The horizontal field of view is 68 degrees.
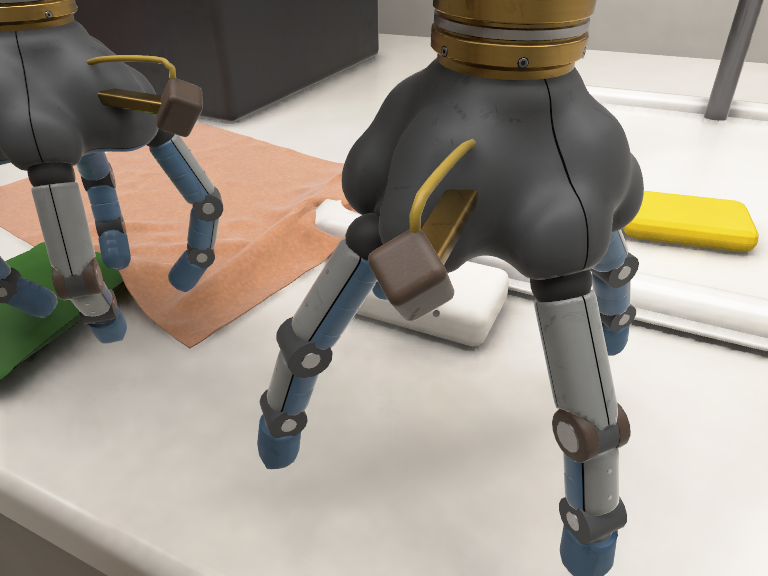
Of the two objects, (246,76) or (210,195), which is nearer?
(210,195)

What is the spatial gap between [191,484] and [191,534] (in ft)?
0.113

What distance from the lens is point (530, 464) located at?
0.355 meters

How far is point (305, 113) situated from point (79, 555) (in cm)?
76.1

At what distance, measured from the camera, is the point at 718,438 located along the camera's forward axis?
37.0 cm

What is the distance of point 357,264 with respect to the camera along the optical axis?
241 mm

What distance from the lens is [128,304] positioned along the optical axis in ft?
1.653

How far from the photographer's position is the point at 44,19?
31.0cm

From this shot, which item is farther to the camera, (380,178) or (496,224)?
(380,178)

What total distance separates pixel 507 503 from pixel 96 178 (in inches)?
15.19

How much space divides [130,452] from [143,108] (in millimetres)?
215

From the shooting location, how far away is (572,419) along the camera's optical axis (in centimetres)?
22.0

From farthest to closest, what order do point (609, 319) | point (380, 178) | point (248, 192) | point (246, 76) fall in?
point (246, 76) → point (248, 192) → point (609, 319) → point (380, 178)

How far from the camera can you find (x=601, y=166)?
0.681 ft

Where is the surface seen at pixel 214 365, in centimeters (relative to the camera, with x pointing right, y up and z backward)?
(-13.0, -6.0, -43.5)

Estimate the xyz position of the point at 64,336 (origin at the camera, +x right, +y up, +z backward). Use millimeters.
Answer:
(-264, -40, -467)

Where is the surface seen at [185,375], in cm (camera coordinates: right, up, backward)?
(-15.0, -6.6, -42.7)

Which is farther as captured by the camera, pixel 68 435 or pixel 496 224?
pixel 68 435

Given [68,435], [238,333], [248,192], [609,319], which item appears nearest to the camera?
[609,319]

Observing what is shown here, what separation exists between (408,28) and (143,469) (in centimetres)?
177.4

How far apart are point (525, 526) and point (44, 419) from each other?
12.84 inches

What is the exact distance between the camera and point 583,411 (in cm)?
21.8

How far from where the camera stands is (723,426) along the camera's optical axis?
37.8 centimetres
